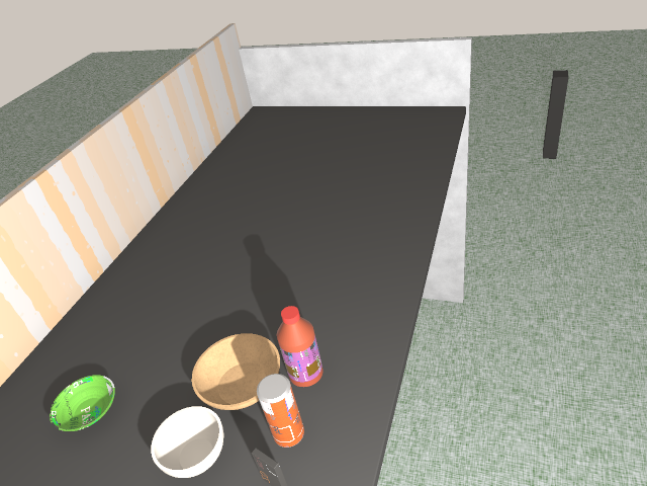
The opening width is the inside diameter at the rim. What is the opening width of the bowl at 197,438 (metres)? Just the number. 0.107
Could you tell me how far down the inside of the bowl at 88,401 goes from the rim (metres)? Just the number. 0.026
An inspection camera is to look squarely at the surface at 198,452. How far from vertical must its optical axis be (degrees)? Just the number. 0
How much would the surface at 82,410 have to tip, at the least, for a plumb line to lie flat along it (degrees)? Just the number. 89
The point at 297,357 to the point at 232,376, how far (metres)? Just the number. 0.168
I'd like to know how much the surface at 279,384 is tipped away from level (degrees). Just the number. 0
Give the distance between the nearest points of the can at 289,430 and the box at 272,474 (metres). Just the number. 0.049
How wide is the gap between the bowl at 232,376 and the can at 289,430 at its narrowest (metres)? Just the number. 0.037
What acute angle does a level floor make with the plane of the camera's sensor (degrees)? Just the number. 52
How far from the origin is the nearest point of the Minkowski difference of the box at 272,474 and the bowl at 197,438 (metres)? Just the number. 0.071
